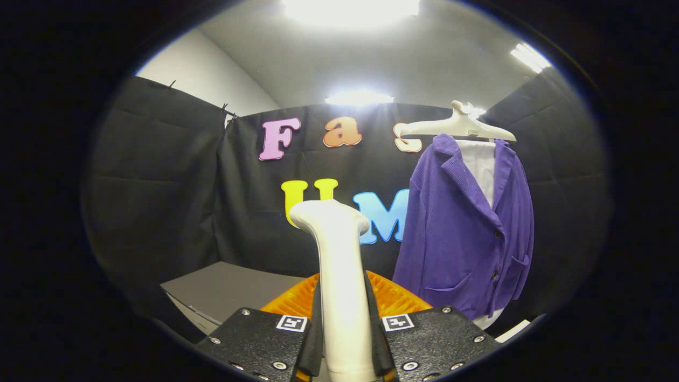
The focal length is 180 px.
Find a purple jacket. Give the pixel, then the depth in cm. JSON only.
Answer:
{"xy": [469, 234], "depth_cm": 30.6}

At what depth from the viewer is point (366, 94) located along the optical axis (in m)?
2.632

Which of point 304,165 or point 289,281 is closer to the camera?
point 289,281

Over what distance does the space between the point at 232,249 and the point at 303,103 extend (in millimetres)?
2921

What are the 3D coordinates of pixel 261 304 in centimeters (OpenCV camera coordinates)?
(-17.6, 28.4, 28.5)

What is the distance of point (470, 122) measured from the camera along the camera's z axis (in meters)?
0.364

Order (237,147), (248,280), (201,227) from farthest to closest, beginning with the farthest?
(237,147) → (201,227) → (248,280)

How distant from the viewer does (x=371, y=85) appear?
7.706 ft

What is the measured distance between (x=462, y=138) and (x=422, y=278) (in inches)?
16.39

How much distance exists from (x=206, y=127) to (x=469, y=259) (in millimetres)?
1457

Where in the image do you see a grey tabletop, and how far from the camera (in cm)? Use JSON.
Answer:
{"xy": [227, 287], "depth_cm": 32.9}

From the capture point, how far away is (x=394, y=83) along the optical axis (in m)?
2.231

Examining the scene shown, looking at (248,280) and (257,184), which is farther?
(257,184)

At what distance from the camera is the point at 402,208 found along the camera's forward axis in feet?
2.942

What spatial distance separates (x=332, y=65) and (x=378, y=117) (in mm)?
1646

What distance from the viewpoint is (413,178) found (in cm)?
38.4

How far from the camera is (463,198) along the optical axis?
0.319 meters

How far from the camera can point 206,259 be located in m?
0.731

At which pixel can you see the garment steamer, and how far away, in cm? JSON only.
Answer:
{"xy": [339, 266], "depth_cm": 11.4}

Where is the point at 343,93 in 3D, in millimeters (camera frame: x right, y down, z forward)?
(46, -1917, 2593)

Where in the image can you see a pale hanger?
[458,125]

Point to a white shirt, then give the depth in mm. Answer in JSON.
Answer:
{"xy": [480, 169], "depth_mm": 333}
